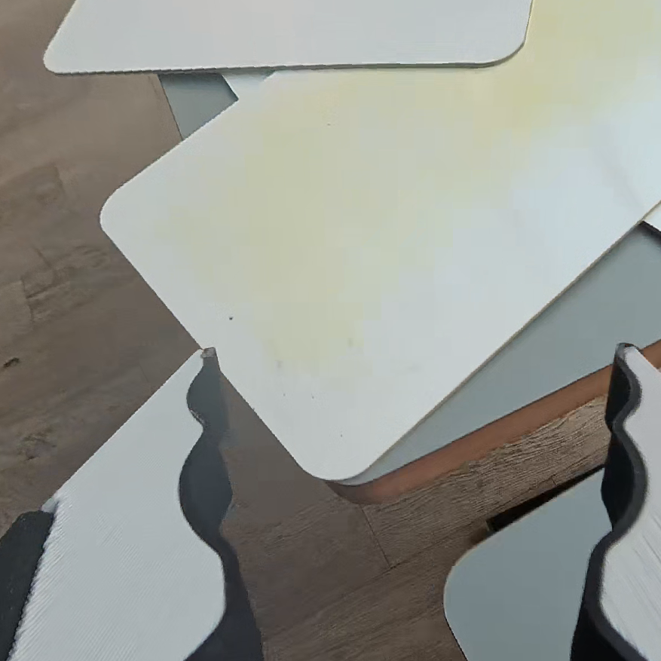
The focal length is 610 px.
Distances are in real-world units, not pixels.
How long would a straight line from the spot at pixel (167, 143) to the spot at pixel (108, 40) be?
~123.2 cm
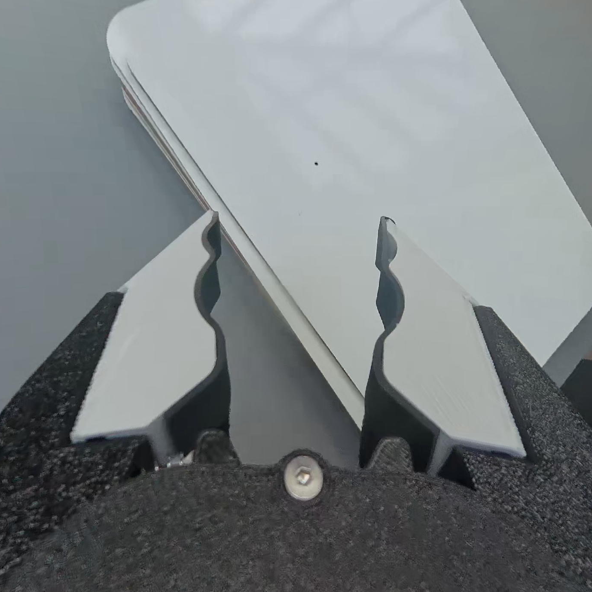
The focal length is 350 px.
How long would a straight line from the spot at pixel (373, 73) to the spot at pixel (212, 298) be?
~20.0 cm
